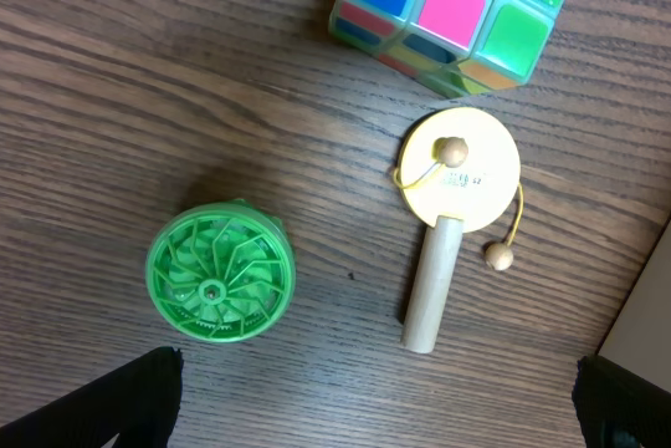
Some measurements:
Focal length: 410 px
In this photo, which way should my eyes move to go from the pastel puzzle cube at (462, 44) to the green ribbed toy, left or right? Format: JSON
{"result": "left"}
Which way should the gripper move sideways to bump into the green ribbed toy, left or right, from the camera's view? Format: JSON
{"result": "left"}
Working up from the photo's lower edge, would the green ribbed toy be met later than the pastel puzzle cube at (462, 44)? Format: JSON
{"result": "no"}
To centre the pastel puzzle cube at (462, 44) in a zoomed-in view, which direction should the image itself be dragged, left or right? Format: JSON
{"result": "left"}
